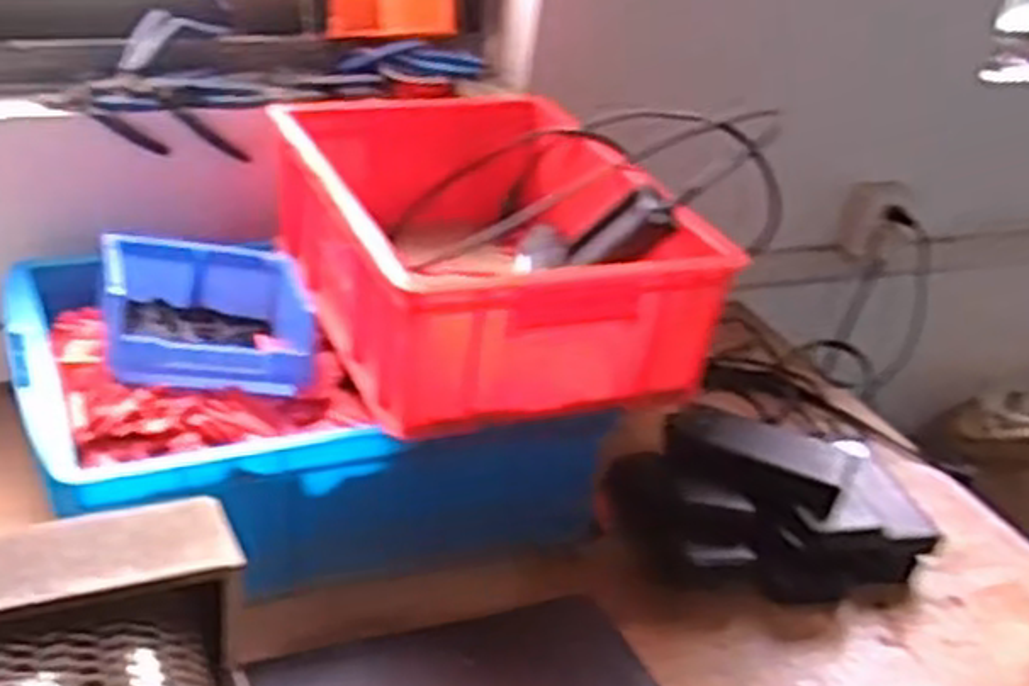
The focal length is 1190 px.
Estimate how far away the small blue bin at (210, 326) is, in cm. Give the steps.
Edge pixels: (101, 308), (316, 326)
Real size ~ 19.4 cm
Size in pixels = sqrt((316 - 101)**2 + (326 - 308)**2) = 216 px
Distance from the camera = focal length * real size / size in pixels = 1190 * 19.4 / 216 = 106.9 cm
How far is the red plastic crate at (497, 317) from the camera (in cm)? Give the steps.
Edge pixels: (291, 260), (747, 260)
Real size ~ 41.8 cm
Size in pixels = 747 - 291 = 456 px
Distance from the camera = focal length * real size / size in pixels = 1190 * 41.8 / 456 = 109.1 cm
